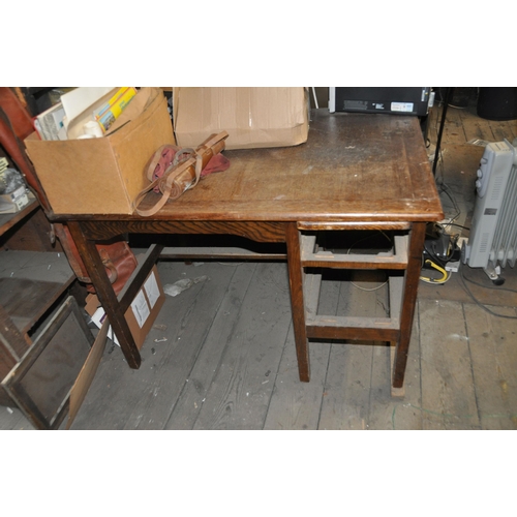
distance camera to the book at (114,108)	2.28 m
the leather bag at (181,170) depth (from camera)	2.21 m
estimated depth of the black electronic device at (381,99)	2.59 m
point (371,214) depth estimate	2.07 m
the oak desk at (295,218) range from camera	2.12 m
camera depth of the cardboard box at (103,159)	2.10 m
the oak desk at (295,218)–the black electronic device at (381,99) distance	0.76 m
